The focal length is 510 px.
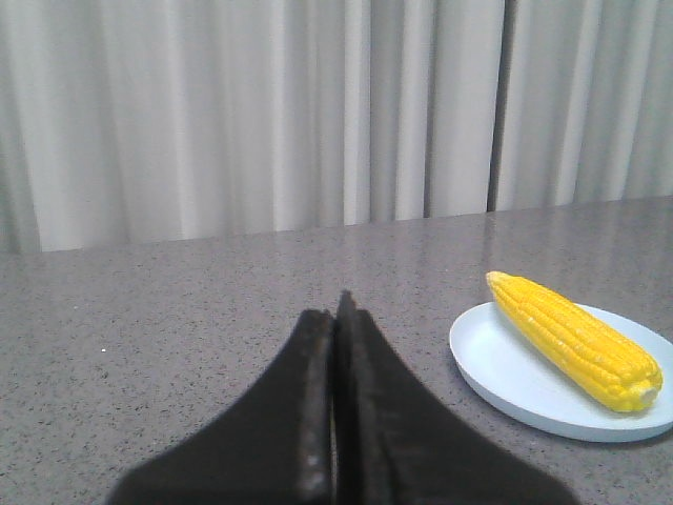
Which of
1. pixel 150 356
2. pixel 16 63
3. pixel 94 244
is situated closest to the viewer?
pixel 150 356

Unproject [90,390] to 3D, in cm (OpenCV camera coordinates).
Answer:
(-19.5, 12.8, 41.0)

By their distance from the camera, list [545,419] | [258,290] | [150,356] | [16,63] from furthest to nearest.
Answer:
[16,63], [258,290], [150,356], [545,419]

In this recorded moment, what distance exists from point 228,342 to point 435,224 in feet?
1.385

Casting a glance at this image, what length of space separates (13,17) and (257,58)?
291 millimetres

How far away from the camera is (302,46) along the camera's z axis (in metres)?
0.718

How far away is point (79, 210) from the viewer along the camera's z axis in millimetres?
696

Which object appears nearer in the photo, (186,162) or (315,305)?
(315,305)

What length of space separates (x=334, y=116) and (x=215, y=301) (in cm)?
34.5

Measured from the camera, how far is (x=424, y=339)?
478 mm

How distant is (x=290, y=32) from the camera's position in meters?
0.700

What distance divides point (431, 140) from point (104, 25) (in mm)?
486

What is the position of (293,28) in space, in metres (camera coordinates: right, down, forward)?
(-0.059, -0.271, 0.702)

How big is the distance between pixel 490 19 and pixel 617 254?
14.87 inches

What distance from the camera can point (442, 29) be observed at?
0.772 meters

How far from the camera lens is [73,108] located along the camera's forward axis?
2.168ft

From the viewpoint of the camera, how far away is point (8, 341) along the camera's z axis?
1.581 ft

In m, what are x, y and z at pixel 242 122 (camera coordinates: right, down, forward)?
(-0.135, -0.151, 0.732)

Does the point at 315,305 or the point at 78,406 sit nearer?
the point at 78,406

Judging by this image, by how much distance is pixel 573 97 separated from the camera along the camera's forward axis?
2.758ft

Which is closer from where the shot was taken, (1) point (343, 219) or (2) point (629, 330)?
(2) point (629, 330)

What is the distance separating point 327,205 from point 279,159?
4.39 inches

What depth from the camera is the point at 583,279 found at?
602 millimetres
